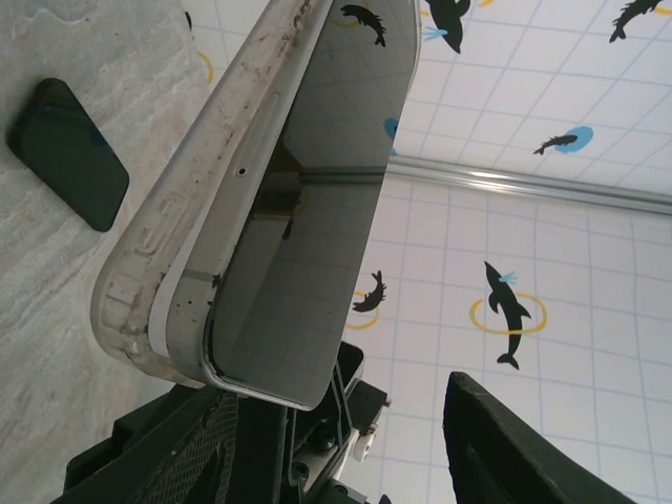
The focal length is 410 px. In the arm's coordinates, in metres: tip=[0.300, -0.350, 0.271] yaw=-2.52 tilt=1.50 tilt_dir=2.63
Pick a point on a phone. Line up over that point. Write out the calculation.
Phone: pixel (55, 137)
Where the gripper would land: left of the picture
Offset right in the picture ≈ 0.083 m
Offset up in the picture ≈ -0.238 m
Picture right, in the arm's axes = (cos(yaw), sin(yaw)) = (cos(-2.52), sin(-2.52)) = (-0.813, -0.582)
Picture up, in the arm's axes = (-sin(yaw), cos(yaw)) = (0.582, -0.813)
Move = offset right · picture right + offset up · picture up = 0.083 · (-0.813, -0.582) + (-0.238) · (0.582, -0.813) = (-0.206, 0.145) m
New position = tip + move = (0.300, -0.350) + (-0.206, 0.145) = (0.094, -0.205) m
Length of the move = √((-0.206)² + 0.145²) = 0.252 m
Lined up to begin with (within 0.02 m)? 0.252 ≥ 0.02, so no
